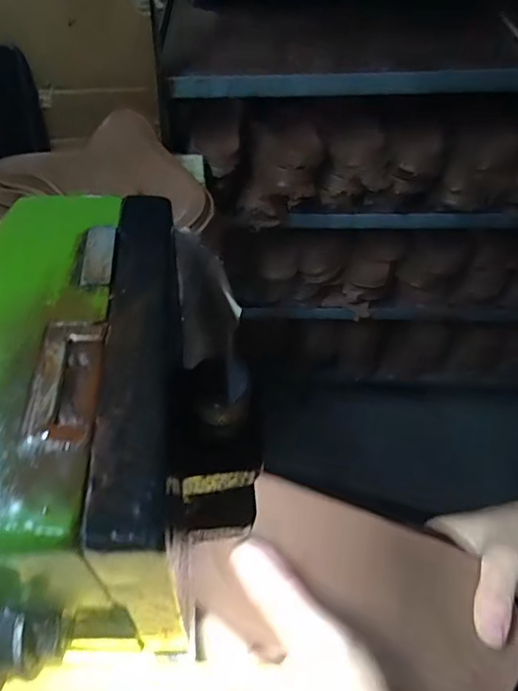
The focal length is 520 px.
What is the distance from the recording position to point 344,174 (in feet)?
2.670

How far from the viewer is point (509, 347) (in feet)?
4.190

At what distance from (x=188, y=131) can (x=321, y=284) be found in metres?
0.387

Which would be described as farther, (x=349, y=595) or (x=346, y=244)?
(x=346, y=244)

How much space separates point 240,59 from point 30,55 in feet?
1.113

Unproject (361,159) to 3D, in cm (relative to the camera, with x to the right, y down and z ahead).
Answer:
(16.0, -29.9, 83.4)

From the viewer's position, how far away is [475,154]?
0.783 metres

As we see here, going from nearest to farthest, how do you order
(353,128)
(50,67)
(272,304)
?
(50,67)
(353,128)
(272,304)

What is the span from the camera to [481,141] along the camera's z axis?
2.628 feet

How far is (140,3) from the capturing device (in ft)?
1.980

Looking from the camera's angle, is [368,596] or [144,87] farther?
[144,87]

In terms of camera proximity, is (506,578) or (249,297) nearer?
(506,578)

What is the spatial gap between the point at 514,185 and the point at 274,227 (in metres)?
0.363

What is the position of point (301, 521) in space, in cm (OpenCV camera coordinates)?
(2.2, 9.6, 30.0)

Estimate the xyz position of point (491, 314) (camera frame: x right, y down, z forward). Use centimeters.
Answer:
(45.3, -6.7, 109.6)

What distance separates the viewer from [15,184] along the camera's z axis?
1.735 feet

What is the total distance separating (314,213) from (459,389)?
2.277ft

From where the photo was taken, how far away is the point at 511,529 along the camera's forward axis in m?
0.414

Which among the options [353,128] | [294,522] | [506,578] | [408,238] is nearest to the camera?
[294,522]

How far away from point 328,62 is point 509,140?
304 mm

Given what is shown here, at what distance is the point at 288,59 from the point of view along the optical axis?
2.741 ft

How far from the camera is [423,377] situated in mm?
1311

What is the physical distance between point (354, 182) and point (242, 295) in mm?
306
